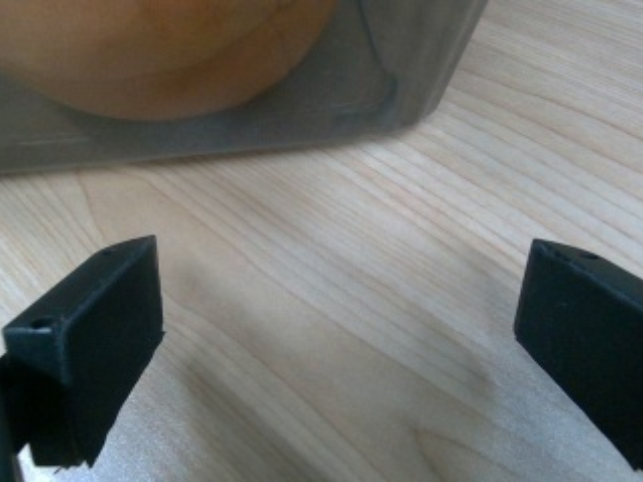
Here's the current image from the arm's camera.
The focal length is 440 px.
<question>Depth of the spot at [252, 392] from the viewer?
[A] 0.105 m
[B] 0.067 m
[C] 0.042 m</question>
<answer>[A] 0.105 m</answer>
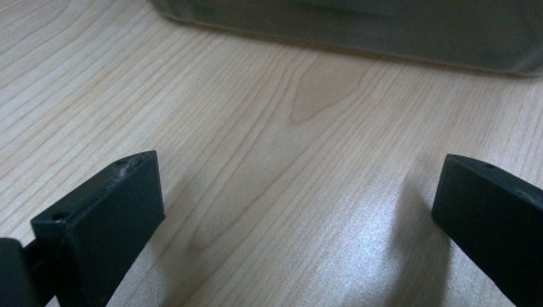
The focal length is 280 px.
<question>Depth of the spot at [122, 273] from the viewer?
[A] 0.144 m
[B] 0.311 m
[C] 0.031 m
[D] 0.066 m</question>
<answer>[D] 0.066 m</answer>
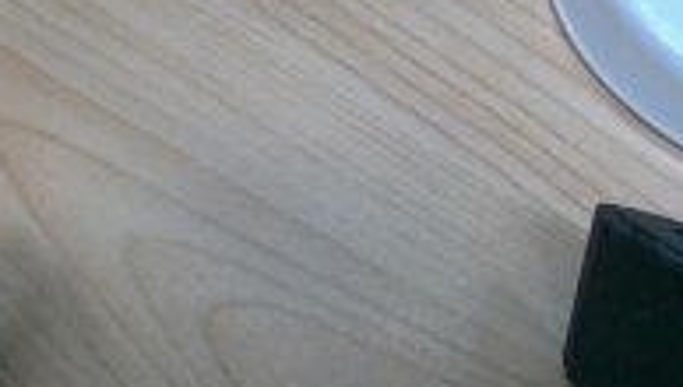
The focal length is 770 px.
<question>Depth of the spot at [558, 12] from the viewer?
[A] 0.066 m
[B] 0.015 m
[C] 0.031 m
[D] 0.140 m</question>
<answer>[D] 0.140 m</answer>
